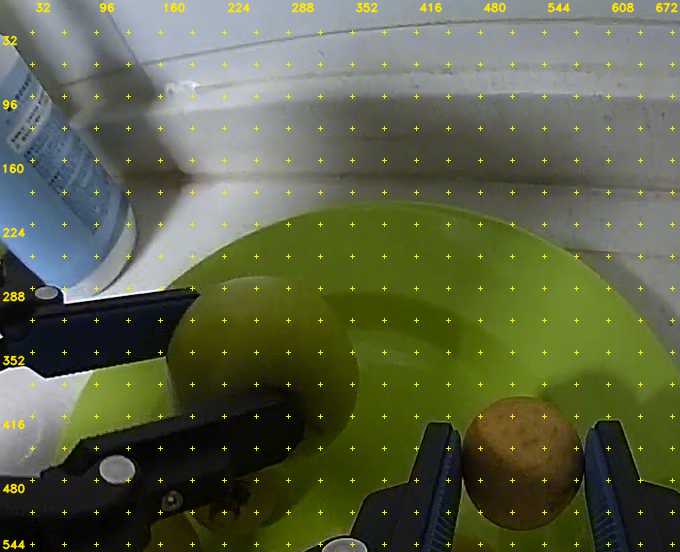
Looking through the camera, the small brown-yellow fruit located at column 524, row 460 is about 10.9 cm away.
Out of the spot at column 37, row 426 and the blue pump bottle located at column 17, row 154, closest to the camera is the blue pump bottle located at column 17, row 154.
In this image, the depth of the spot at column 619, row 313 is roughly 15.0 cm.
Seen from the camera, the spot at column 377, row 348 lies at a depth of 19.4 cm.
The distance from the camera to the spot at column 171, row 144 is 28.8 cm.
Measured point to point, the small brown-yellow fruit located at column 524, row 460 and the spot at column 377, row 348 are 8.9 cm apart.
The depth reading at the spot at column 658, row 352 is 13.9 cm.
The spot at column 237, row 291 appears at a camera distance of 14.4 cm.
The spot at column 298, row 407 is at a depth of 13.8 cm.
